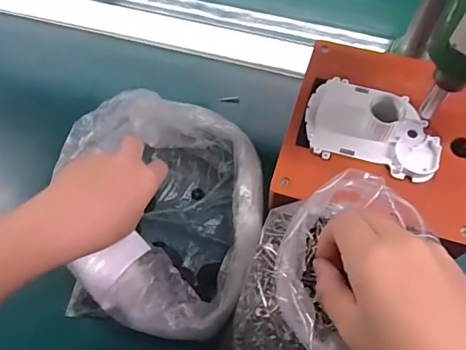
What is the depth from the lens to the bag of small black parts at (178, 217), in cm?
38.1
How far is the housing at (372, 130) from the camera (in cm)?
34.6
